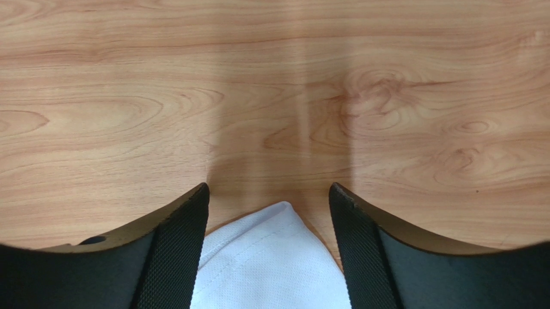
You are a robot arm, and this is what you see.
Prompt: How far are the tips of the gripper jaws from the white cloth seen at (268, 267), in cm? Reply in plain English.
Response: Straight-line range from the fingertips to the white cloth seen at (268, 267): 5.2 centimetres.

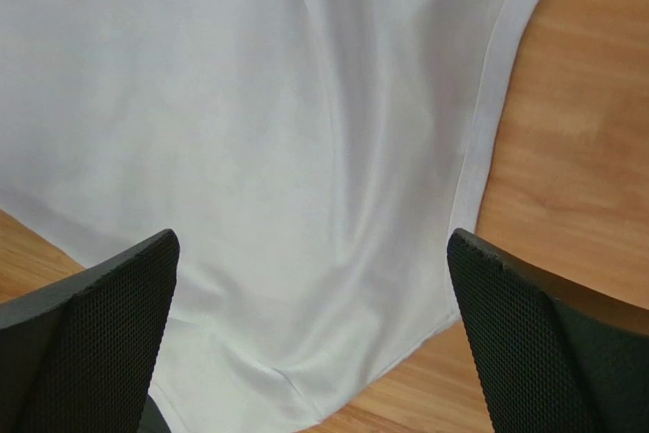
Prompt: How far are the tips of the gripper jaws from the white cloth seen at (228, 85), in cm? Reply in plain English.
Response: Straight-line range from the fingertips to the white cloth seen at (228, 85): 16.0 centimetres.

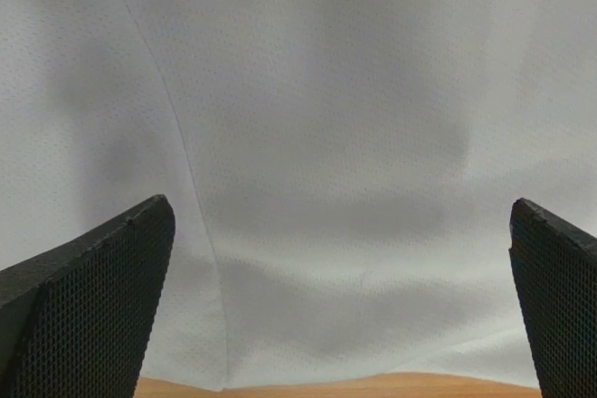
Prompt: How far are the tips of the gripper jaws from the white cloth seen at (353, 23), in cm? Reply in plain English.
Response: Straight-line range from the fingertips to the white cloth seen at (353, 23): 4.8 centimetres.

